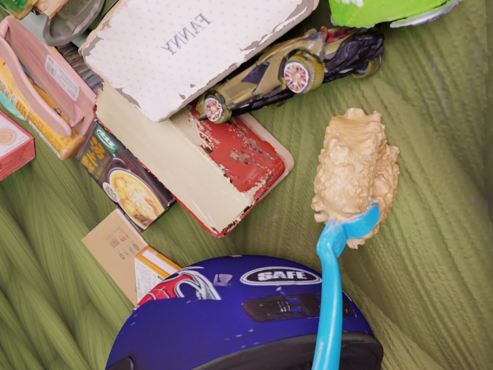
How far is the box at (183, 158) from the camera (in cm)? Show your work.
Edges: (104, 82), (241, 219)
Real span ≈ 16.7 cm
Span in the image = √((241 - 104)² + (219 - 82)²) = 194 px
Focal length ≈ 600 px
Distance from the camera = focal length · real span / span in the image = 600 · 16.7 / 194 = 51.6 cm
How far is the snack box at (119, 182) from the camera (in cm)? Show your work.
Edges: (84, 140), (161, 216)
Real span ≈ 11.2 cm
Span in the image = √((161 - 84)² + (216 - 140)²) = 108 px
Distance from the camera = focal length · real span / span in the image = 600 · 11.2 / 108 = 62.2 cm
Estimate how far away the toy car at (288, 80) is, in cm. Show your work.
Edges: (199, 98), (383, 38)
Real span ≈ 13.4 cm
Span in the image = √((383 - 199)² + (98 - 38)²) = 194 px
Distance from the camera = focal length · real span / span in the image = 600 · 13.4 / 194 = 41.4 cm
